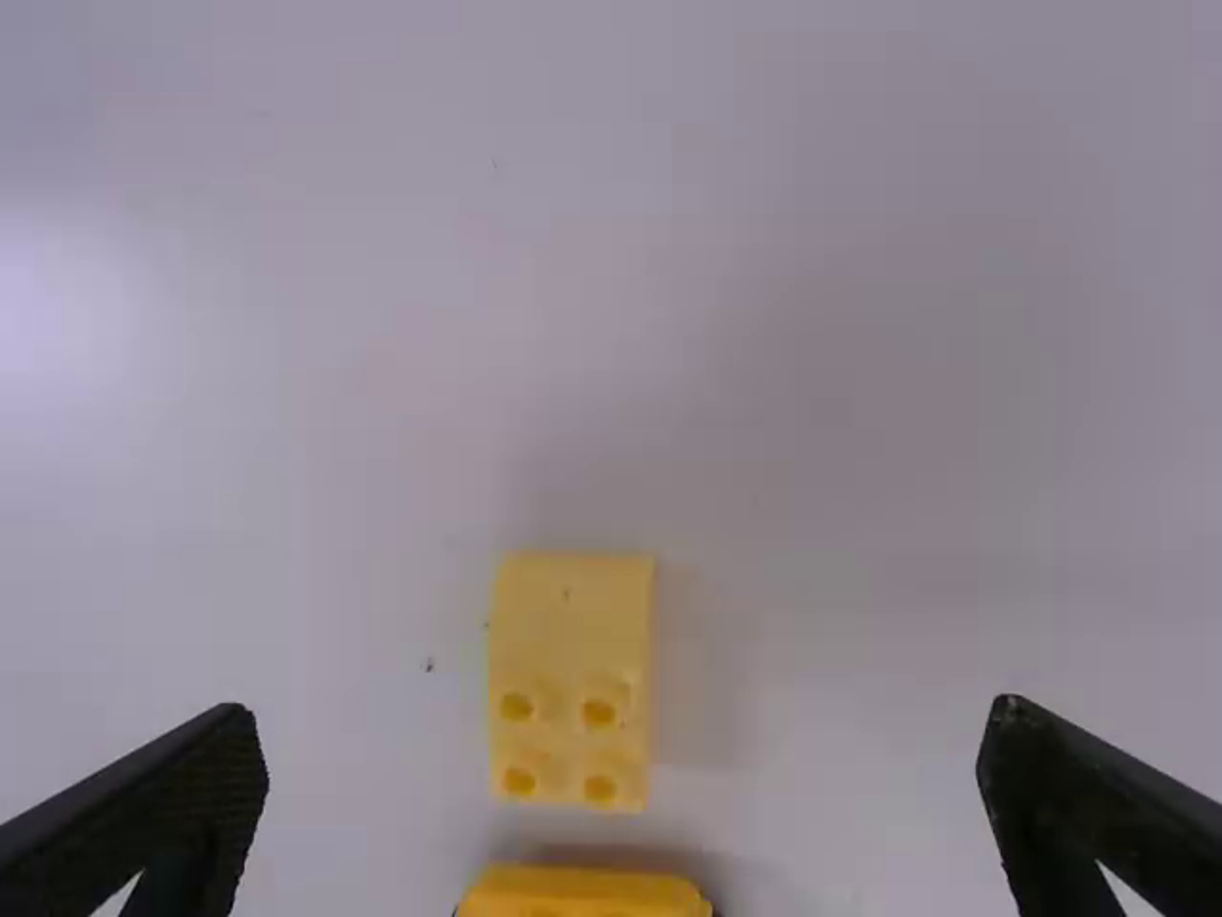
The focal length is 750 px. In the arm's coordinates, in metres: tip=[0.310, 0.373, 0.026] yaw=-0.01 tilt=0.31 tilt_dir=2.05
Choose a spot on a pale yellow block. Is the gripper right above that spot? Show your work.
Pale yellow block: pixel (569, 669)
Going straight down, the gripper lands at: (654, 616)
Gap right in the picture ≈ -0.015 m
Gap up in the picture ≈ -0.009 m
Picture right, in the arm's axes = (cos(yaw), sin(yaw)) = (cos(-0.01), sin(-0.01)) = (1.000, -0.010)
Picture up, in the arm's axes = (-sin(yaw), cos(yaw)) = (0.010, 1.000)
Move = gap right × picture right + gap up × picture up = -0.015 × (1.000, -0.010) + (-0.009) × (0.010, 1.000) = (-0.015, -0.009) m
New position = tip + move = (0.310, 0.373) + (-0.015, -0.009) = (0.295, 0.364) m
Distance to move = √((-0.015)² + (-0.009)²) = 0.017 m
Lined up (within 0.02 m)? 0.017 < 0.02, so yes
